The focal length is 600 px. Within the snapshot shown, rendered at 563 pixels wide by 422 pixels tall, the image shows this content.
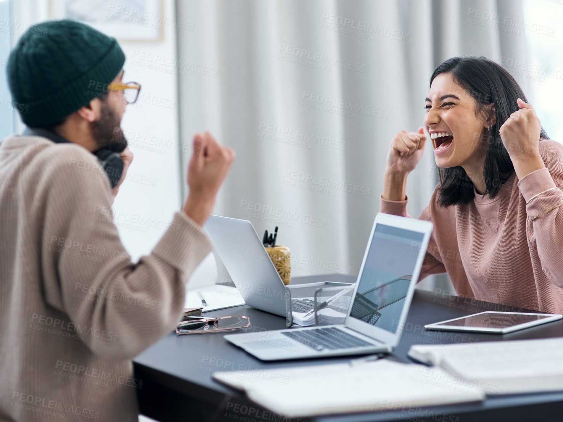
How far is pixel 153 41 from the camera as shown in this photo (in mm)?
2304

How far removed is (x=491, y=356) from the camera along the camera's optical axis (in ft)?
2.79

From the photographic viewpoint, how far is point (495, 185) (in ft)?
5.25

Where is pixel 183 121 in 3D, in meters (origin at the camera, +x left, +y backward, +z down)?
(0.38, -2.38, -0.35)

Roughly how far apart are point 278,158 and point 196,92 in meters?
0.43

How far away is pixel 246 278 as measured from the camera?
1359mm

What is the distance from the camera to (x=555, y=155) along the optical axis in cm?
151

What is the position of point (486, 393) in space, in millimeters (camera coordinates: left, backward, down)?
(-253, -734, 225)

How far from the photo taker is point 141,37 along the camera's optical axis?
228cm

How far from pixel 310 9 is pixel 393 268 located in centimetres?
182

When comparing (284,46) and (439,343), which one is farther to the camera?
(284,46)

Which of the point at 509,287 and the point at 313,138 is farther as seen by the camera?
the point at 313,138

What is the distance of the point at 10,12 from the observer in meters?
2.14

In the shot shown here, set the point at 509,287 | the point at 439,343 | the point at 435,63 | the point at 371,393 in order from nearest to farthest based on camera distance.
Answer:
the point at 371,393 → the point at 439,343 → the point at 509,287 → the point at 435,63

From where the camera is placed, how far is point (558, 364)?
80cm

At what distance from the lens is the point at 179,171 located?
2389 mm

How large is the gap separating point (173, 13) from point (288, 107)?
0.59 metres

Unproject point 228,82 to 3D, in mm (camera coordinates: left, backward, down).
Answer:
(213, -2435, -521)

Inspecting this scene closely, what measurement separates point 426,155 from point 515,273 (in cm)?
137

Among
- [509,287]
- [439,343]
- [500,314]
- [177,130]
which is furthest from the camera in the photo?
[177,130]

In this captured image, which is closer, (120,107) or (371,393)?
(371,393)

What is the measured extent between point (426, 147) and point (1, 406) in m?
2.32

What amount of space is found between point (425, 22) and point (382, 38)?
9.6 inches
